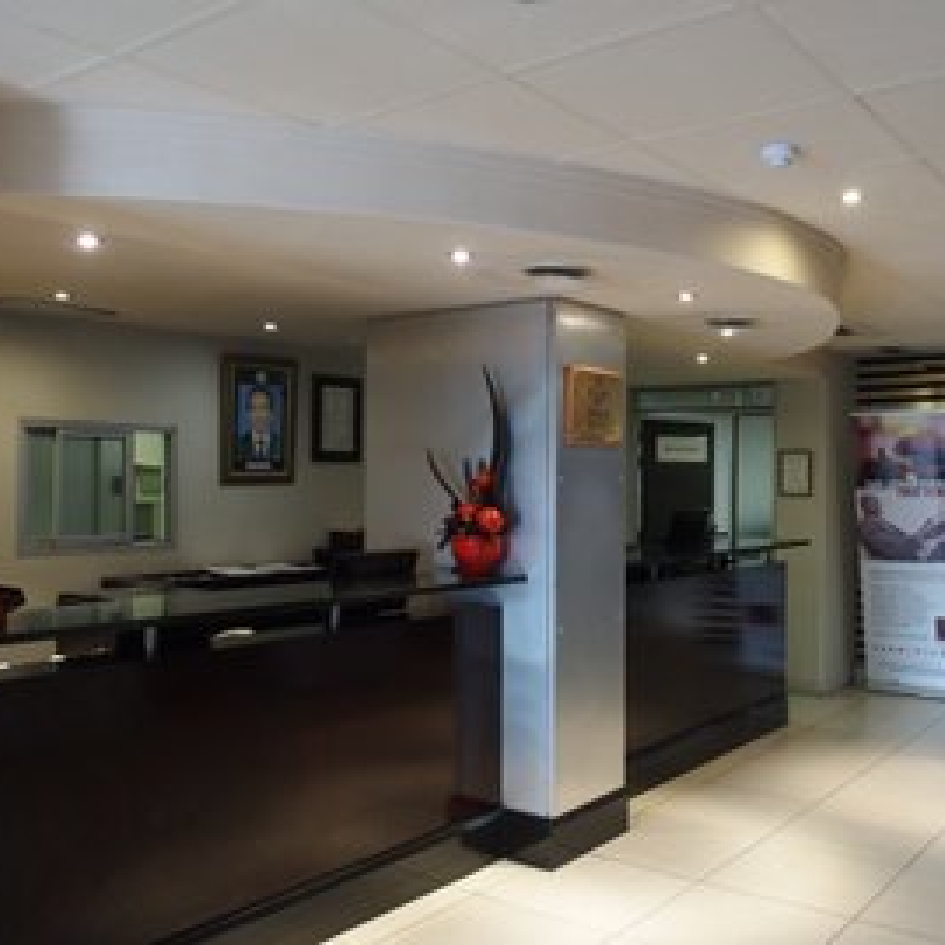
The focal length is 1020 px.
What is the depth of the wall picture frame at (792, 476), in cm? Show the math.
Edge pixels: (794, 448), (794, 497)
Actual size: about 37.7 cm
Apparent size = 497 - 448 = 49 px
Depth = focal length * actual size / apparent size = 1020 * 37.7 / 49 = 784.8 cm
